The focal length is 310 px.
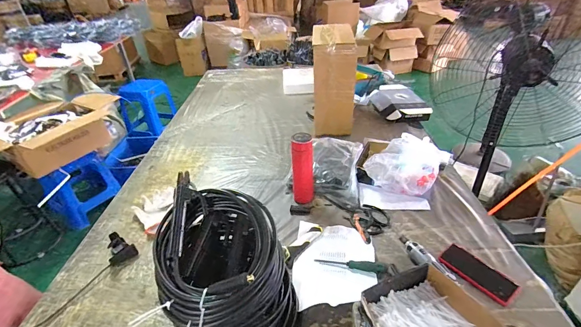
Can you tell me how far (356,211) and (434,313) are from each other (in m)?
0.386

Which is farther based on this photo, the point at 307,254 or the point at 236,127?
the point at 236,127

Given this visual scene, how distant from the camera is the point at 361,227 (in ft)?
2.882

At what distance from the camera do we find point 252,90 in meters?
1.827

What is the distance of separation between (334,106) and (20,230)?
2.039 m

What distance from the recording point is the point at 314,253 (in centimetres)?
82.9

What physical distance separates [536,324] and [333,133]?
875mm

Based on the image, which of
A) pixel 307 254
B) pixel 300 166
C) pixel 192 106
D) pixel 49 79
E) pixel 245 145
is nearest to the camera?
pixel 307 254

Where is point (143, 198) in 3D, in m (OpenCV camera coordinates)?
(-0.497, 0.120, 1.043)

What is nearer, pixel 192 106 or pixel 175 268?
pixel 175 268

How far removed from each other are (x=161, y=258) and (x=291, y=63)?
239.1 cm

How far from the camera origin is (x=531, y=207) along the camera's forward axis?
1703 mm

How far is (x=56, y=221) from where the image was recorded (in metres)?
1.982

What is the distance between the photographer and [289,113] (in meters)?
1.530

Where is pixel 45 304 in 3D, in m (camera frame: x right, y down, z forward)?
(-0.588, 0.338, 0.740)

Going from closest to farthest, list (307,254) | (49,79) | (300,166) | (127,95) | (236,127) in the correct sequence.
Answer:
(307,254) < (300,166) < (236,127) < (49,79) < (127,95)

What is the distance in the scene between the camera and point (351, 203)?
96.7 centimetres

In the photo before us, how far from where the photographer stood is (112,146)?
7.947 feet

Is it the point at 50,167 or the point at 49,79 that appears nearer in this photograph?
the point at 50,167

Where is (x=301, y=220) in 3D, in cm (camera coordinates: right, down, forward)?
(3.3, 17.2, 93.6)

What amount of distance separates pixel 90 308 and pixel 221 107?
1.130 metres

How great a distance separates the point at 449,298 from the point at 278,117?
1.094 m

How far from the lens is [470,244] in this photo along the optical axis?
0.829 m
